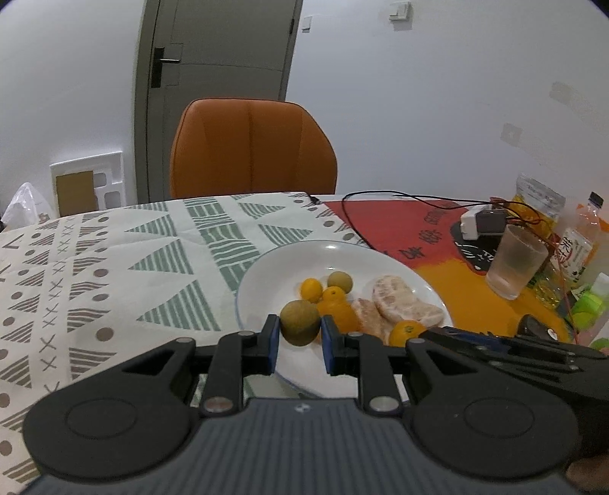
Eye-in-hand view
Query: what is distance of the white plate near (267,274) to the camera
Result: 10.8 inches.
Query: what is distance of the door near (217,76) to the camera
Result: 50.5 inches.
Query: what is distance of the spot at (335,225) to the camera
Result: 16.9 inches.
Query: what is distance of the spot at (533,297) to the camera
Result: 14.9 inches.
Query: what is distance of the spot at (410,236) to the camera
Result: 18.8 inches.
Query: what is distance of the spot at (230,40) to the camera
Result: 46.7 inches.
